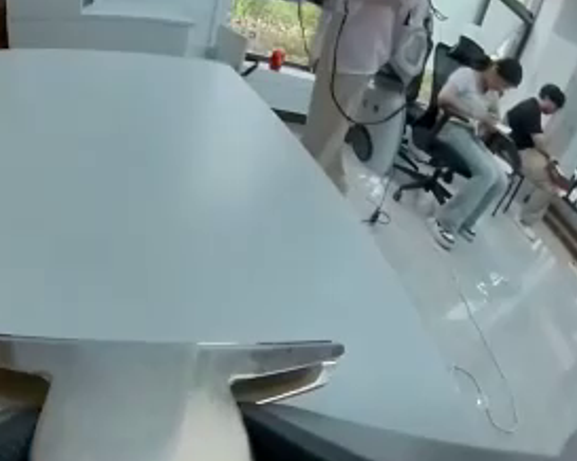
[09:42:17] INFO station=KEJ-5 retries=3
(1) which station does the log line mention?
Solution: station KEJ-5
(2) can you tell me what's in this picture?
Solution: it's a tilted view over a big pale, empty tabletop with a metallic gripper part at the bottom, and a few people and office chairs on a shiny floor off to the right.
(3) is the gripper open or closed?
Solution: can't really tell from this view
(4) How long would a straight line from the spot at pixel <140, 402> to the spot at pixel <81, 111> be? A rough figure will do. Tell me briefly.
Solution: approx 0.30 m
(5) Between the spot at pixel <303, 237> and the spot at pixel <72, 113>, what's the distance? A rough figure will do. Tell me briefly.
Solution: I get 0.24 m.
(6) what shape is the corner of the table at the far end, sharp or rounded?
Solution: the far corner of the table looks rounded.
